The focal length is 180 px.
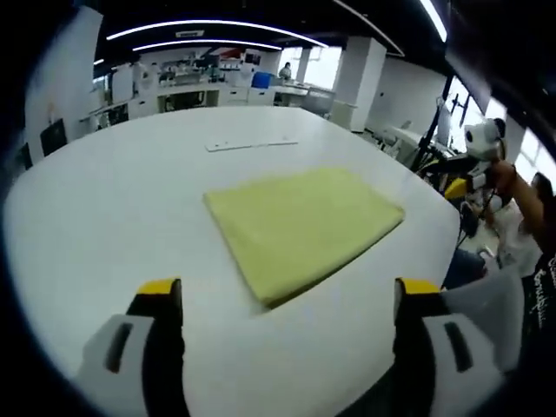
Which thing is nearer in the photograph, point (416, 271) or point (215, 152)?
point (416, 271)

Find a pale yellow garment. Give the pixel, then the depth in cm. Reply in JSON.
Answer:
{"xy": [300, 228], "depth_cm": 29.6}

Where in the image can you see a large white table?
(104, 208)

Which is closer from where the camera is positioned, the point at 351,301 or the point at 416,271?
the point at 351,301

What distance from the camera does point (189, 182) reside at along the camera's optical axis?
33.9cm

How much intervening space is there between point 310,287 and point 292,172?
0.284 meters

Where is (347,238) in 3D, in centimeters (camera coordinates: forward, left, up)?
(29.7, -10.2, -5.4)

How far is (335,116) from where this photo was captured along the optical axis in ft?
12.174

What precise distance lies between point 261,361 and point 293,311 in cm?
7.3

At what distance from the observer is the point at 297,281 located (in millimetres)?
222

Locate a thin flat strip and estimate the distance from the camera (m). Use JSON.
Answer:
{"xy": [251, 144], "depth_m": 0.523}

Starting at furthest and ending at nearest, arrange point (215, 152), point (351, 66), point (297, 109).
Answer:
1. point (351, 66)
2. point (297, 109)
3. point (215, 152)

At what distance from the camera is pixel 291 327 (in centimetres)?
17.4

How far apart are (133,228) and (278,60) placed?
723.8 centimetres

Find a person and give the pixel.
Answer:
[286,71]

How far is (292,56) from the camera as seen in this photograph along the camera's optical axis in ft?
16.142

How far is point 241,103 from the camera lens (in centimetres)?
208.9

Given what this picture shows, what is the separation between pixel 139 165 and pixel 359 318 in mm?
564

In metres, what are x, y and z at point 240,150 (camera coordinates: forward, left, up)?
(0.488, 0.130, 0.156)

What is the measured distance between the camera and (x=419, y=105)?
3021 millimetres

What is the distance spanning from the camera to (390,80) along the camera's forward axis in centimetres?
329.3
